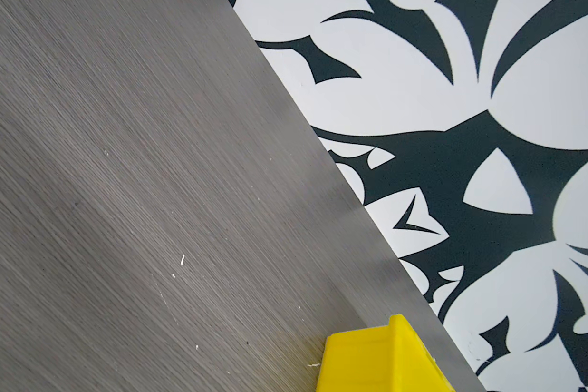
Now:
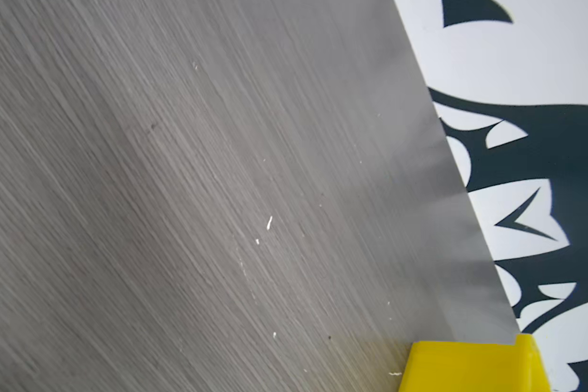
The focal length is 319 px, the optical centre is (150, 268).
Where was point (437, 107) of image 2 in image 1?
[323, 142]
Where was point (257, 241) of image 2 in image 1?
[173, 275]
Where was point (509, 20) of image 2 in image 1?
[358, 76]
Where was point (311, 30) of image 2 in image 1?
[202, 106]
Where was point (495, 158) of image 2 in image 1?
[377, 176]
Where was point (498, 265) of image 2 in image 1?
[404, 260]
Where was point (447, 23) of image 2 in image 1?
[316, 80]
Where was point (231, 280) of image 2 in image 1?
[153, 309]
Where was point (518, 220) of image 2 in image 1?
[408, 221]
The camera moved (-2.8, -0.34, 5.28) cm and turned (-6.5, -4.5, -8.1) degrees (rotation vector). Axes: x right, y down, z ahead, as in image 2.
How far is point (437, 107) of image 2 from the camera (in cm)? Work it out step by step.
In image 1: (323, 142)
Lens distortion: small, but non-square pixels can throw off triangulation
Estimated depth ≈ 43.3 cm
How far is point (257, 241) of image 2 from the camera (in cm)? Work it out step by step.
In image 1: (173, 275)
Lens distortion: small
With the camera's turn undone = (173, 275) rotated by (6.5, 4.5, 8.1) degrees = (200, 244)
Shift in x = 200 - 257 = -57 px
Pixels from centre = 200 - 150 = 50 px
Depth = (focal length * move right - pixels from centre * move ahead) / shift = (319 * (-2.8) - 50 * 5.28) / (-57) = (-893.2 - 264) / (-57) = -1157.2 / (-57) = 20.3 cm
